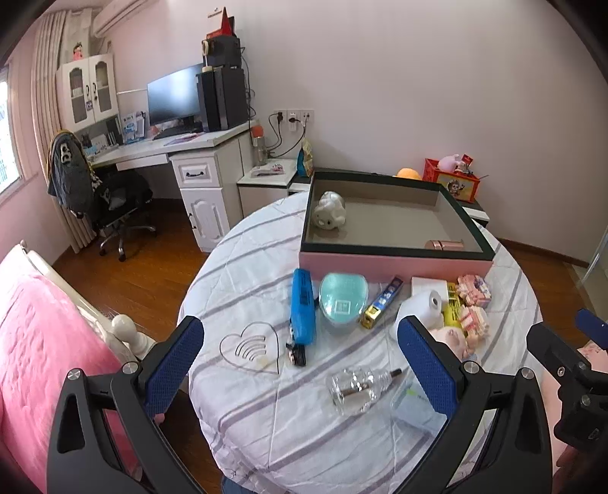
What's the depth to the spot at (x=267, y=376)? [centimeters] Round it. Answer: Looks like 20 cm.
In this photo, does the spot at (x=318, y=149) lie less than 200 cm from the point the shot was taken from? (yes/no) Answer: yes
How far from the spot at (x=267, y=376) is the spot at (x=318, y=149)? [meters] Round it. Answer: Close to 1.43 m.
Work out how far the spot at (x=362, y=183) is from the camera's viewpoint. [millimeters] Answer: It's 449 mm away.
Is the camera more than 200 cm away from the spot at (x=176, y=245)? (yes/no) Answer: no
